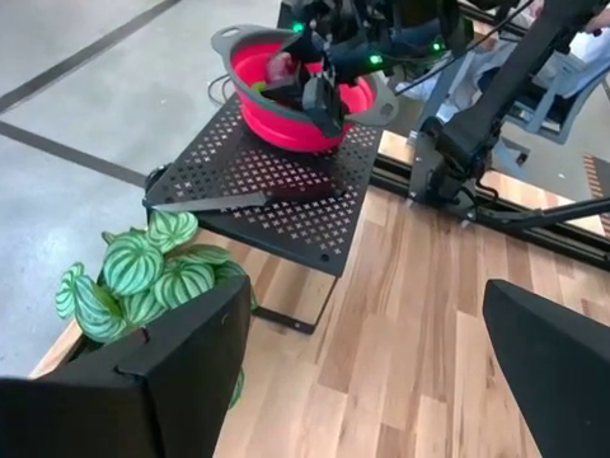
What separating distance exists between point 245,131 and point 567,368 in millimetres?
496

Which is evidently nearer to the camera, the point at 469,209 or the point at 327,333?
the point at 327,333

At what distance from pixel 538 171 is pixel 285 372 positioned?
256.5 cm

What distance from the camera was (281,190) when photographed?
0.459 metres

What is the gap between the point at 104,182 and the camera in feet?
5.803

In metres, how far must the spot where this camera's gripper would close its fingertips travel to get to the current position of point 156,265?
0.317

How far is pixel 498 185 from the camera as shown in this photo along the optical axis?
806 millimetres

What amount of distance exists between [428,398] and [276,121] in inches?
14.91

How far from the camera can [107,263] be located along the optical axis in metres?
0.391

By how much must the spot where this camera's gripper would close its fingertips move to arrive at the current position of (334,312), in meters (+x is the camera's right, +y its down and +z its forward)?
(0.022, 0.091, 0.438)

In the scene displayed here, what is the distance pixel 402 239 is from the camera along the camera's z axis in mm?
661

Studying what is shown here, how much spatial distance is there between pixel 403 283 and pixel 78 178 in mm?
1605

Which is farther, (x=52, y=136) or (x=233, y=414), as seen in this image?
(x=52, y=136)

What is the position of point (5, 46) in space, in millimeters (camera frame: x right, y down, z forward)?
(-1569, -960, 2272)

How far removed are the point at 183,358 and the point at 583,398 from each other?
0.227 ft

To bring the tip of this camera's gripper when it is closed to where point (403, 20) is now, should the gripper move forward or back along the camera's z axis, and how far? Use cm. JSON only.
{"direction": "forward", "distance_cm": 23.5}

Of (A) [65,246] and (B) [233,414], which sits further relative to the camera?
(A) [65,246]

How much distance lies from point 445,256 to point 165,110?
192.4 cm

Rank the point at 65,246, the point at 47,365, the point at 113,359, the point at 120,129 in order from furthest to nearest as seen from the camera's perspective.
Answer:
the point at 120,129, the point at 65,246, the point at 47,365, the point at 113,359

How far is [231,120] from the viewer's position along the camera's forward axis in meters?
0.537

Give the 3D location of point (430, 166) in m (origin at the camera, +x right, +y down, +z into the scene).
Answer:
(0.236, -0.118, 0.761)

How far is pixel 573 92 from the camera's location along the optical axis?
1.620 metres

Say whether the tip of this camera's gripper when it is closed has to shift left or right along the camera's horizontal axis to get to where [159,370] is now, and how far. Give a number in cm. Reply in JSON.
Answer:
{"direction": "left", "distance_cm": 4.0}

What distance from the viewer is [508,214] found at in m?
0.710

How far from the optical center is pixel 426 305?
58.2 cm

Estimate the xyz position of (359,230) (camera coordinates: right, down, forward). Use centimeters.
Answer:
(8.7, 0.3, 65.5)

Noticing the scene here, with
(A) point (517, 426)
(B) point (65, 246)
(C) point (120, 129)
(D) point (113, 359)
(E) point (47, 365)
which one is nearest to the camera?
(D) point (113, 359)
